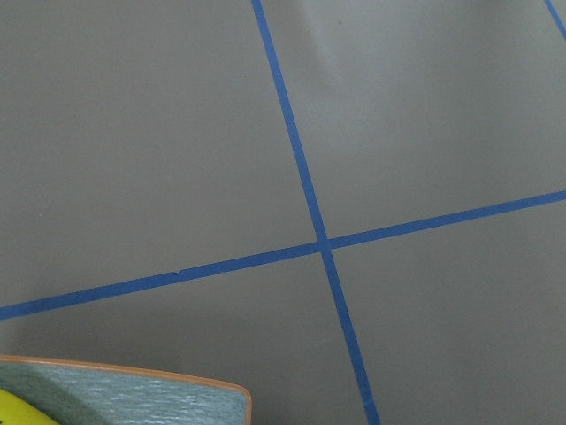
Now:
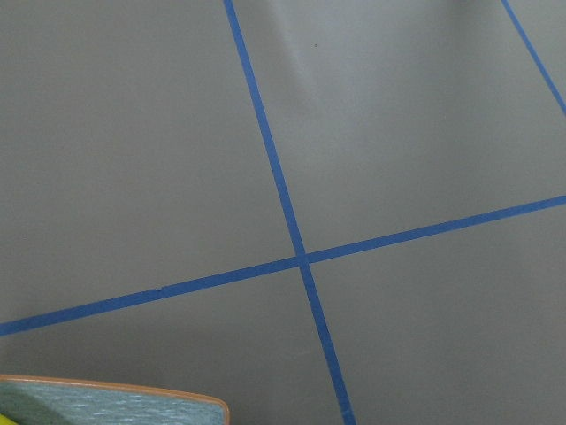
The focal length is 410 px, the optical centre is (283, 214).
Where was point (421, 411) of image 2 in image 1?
[445, 403]
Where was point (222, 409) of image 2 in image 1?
[244, 396]
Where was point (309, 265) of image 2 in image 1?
[331, 251]
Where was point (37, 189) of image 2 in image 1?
[52, 166]
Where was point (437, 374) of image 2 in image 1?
[461, 366]
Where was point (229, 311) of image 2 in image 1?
[248, 296]
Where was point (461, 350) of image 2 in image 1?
[486, 341]
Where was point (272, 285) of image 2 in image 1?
[293, 271]
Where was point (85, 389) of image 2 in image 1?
[103, 373]
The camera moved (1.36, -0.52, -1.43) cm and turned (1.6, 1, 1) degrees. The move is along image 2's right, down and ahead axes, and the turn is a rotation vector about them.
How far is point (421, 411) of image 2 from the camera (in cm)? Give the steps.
Same point in image 1: (445, 403)
Lens distortion: small
With the camera's turn undone = (445, 403) rotated by (-1.6, -1, -1) degrees = (442, 413)
Disparity in x = 442 − 421 = 21 px
Pixels from centre = 442 − 283 = 159 px
Depth = (focal length × move right − pixels from centre × move ahead) ÷ disparity = (410 × 1.36 − 159 × (-1.43)) ÷ 21 = (557.6 − (-227.37)) ÷ 21 = 784.97 ÷ 21 = 37.4 cm
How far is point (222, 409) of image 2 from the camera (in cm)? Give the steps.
Same point in image 1: (244, 396)
Lens distortion: small
With the camera's turn undone = (244, 396) rotated by (-1.6, -1, -1) degrees = (240, 411)
Disparity in x = 240 − 222 = 18 px
Pixels from centre = 240 − 283 = -43 px
Depth = (focal length × move right − pixels from centre × move ahead) ÷ disparity = (410 × 1.36 − (-43) × (-1.43)) ÷ 18 = (557.6 − 61.49) ÷ 18 = 496.11 ÷ 18 = 27.6 cm
